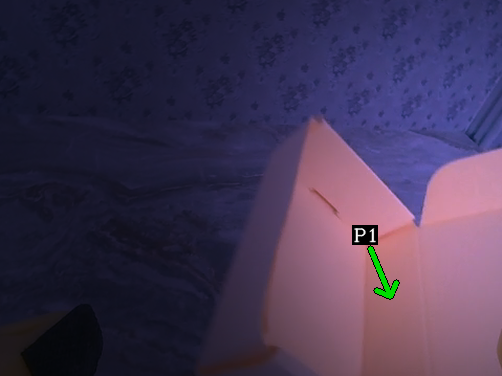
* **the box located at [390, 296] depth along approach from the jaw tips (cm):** 12.9
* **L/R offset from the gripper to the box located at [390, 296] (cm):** right 5.9
